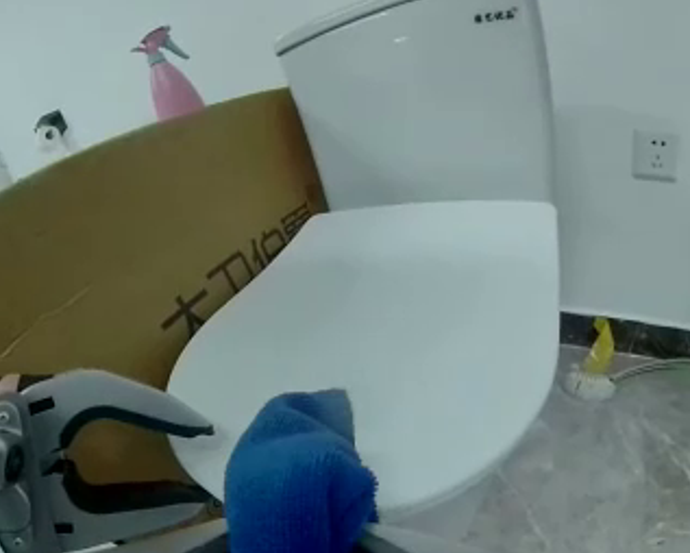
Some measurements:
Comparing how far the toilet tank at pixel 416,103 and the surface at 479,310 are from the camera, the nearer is the surface at 479,310.
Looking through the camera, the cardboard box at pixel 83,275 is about 281 mm away.
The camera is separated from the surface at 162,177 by 364 mm.
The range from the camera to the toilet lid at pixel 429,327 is 275 mm.
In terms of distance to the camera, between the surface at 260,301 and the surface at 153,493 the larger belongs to the surface at 260,301.
